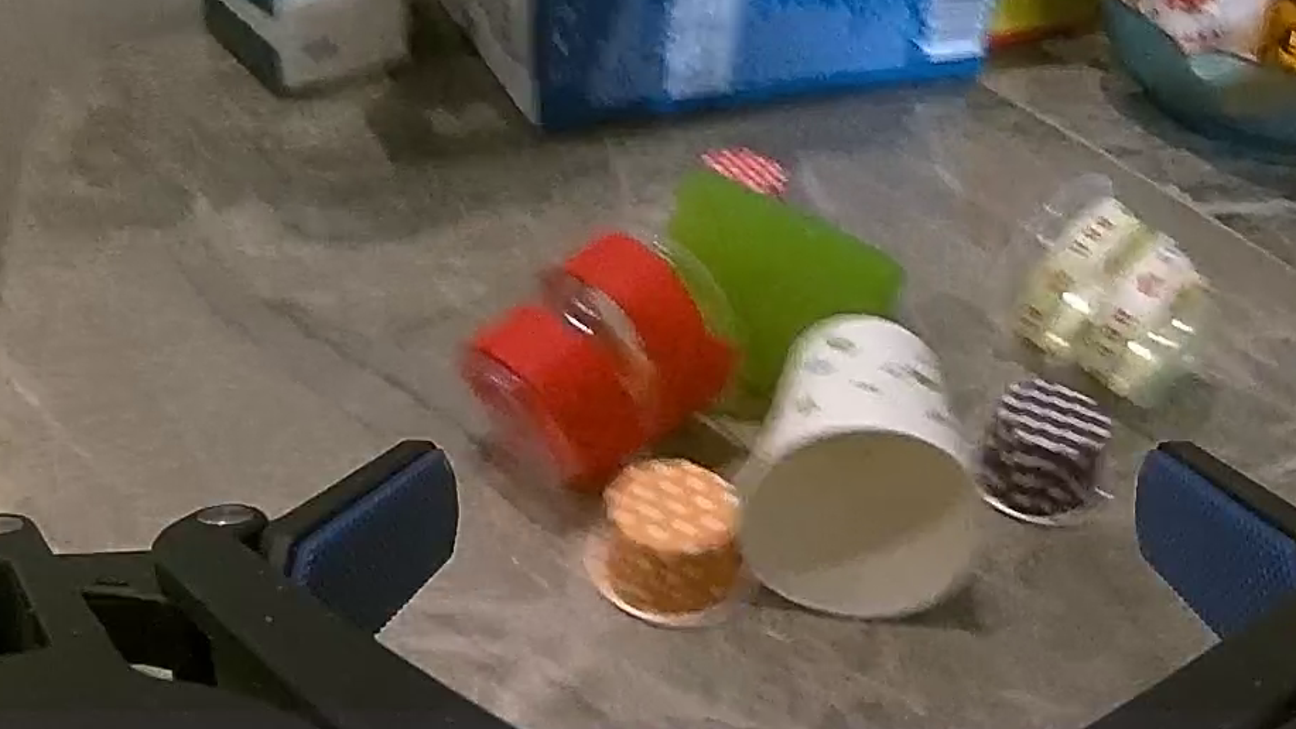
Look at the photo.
Tell me the width of the white paper cup located at column 861, row 505 in the real world.
The span of the white paper cup located at column 861, row 505 from edge to edge is 61 mm.
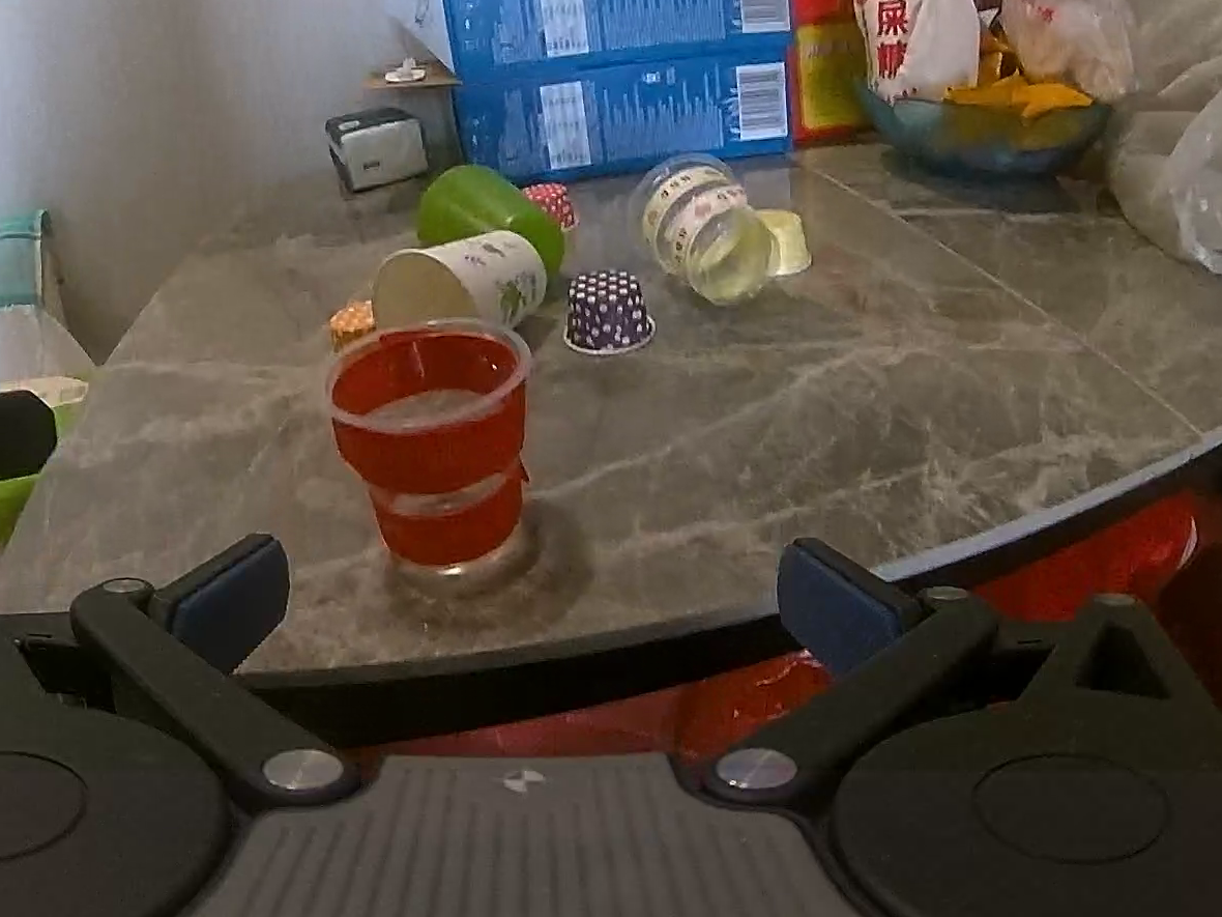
Tell me the width of the red-sleeved cup located at column 448, row 442 in the real world.
The span of the red-sleeved cup located at column 448, row 442 from edge to edge is 62 mm.
